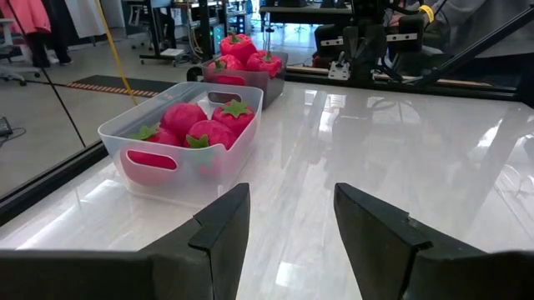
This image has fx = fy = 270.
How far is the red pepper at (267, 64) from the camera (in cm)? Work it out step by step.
Real span ≈ 7.0 cm
Edge pixels: (249, 57), (280, 69)
Span in the image = √((280 − 249)² + (69 − 57)²) = 33 px
Depth = focal length × real span / span in the image = 270 × 7.0 / 33 = 57.3 cm
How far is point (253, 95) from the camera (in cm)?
45.9
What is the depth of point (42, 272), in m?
0.036
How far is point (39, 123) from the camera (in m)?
2.653
